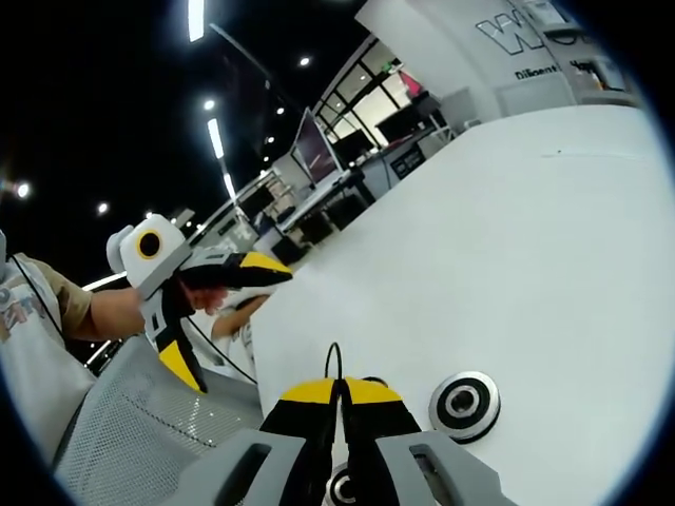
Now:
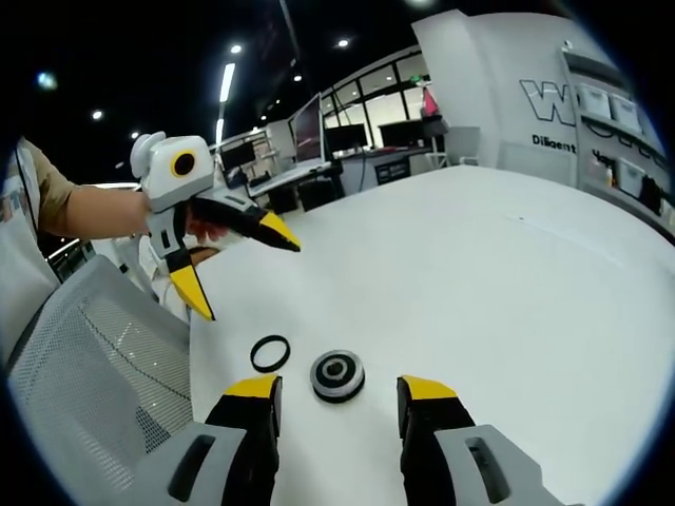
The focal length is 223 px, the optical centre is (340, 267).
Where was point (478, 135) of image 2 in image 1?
[469, 95]
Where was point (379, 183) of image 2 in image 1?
[400, 178]
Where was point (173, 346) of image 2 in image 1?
[244, 416]
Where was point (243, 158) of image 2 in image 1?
[263, 202]
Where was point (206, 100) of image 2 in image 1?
[203, 161]
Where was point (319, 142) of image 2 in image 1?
[329, 156]
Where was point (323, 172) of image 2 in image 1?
[345, 182]
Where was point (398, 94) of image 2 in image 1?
[378, 88]
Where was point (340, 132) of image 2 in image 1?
[344, 143]
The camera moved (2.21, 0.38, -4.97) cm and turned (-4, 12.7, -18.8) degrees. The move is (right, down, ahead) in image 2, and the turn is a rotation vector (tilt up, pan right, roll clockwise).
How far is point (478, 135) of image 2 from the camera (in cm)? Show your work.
In image 1: (469, 95)
Lens distortion: too large to triangulate
Estimated depth ~ 158.1 cm
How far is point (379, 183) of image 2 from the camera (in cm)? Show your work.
In image 1: (400, 178)
Lens distortion: too large to triangulate
Estimated depth ~ 190.5 cm
